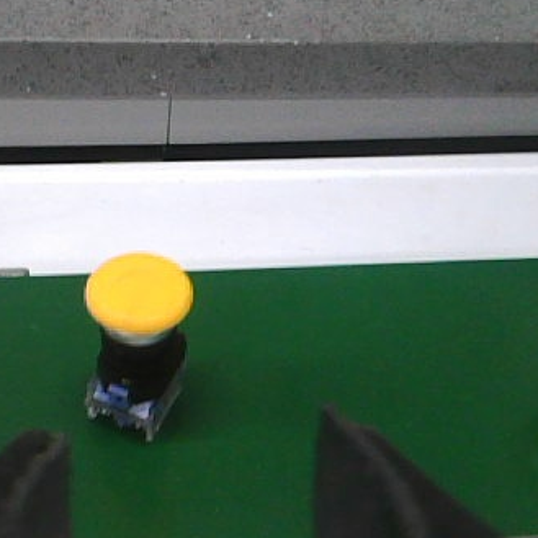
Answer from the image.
**Question:** Stitching this image onto the right end of a panorama, would the yellow button seen at x=141, y=291 sit nearer the stitch line than the far edge?
**Answer:** Yes

**Question:** Sliding the yellow button seen at x=141, y=291 straight sideways out of the frame, which way is the shorter trip, left or right?
**Answer:** Left

